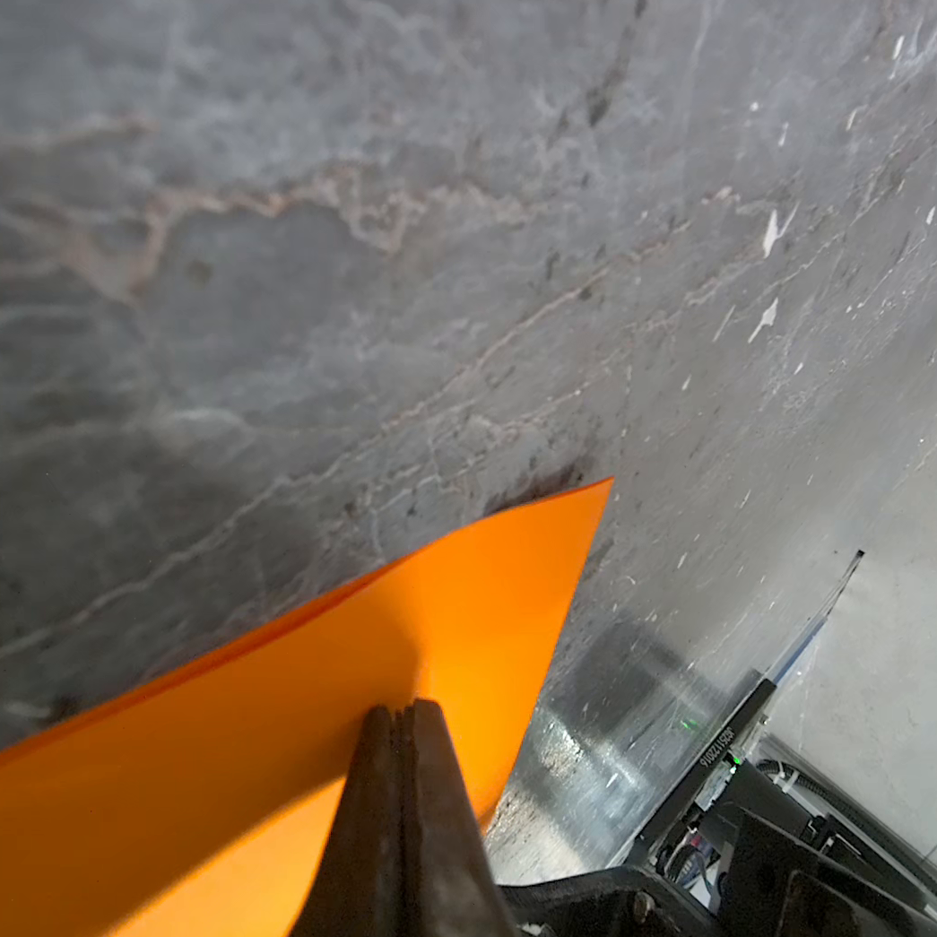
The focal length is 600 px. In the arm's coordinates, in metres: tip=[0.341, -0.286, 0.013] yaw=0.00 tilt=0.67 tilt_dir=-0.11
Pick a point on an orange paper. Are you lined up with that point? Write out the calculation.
Orange paper: pixel (132, 839)
Going straight down, the gripper lands at: (382, 727)
Offset right in the image ≈ -0.036 m
Offset up in the image ≈ 0.016 m (measured in the arm's xy plane; from this camera angle, the point appears below the landing spot)
Image right, in the arm's axes = (cos(yaw), sin(yaw)) = (cos(0.00), sin(0.00)) = (1.000, 0.000)
Image up, in the arm's axes = (-sin(yaw), cos(yaw)) = (0.000, 1.000)
Move = offset right * image right + offset up * image up = -0.036 * (1.000, 0.000) + 0.016 * (0.000, 1.000) = (-0.036, 0.016) m
Goal = tip + move = (0.341, -0.286) + (-0.036, 0.016) = (0.305, -0.270) m
Length of the move = sqrt((-0.036)^2 + 0.016^2) = 0.039 m
Lined up (within 0.02 m)? 0.039 >= 0.02, so no
